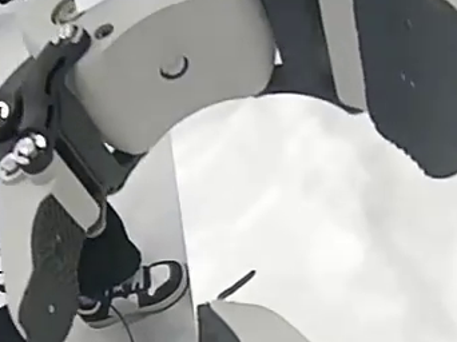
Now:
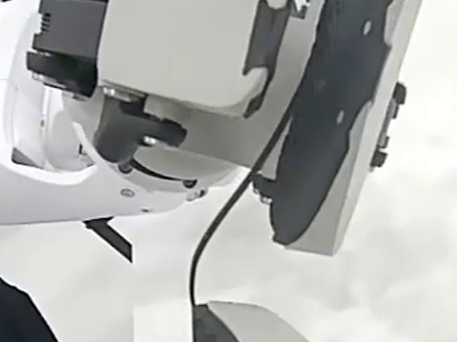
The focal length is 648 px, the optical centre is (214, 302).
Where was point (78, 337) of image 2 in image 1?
hidden
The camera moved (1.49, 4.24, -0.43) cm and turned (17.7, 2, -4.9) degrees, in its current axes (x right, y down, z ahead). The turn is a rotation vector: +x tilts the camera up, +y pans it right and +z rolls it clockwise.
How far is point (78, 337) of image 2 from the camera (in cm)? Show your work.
Match in image 1: hidden, so can't triangulate
Depth ≈ 153.1 cm
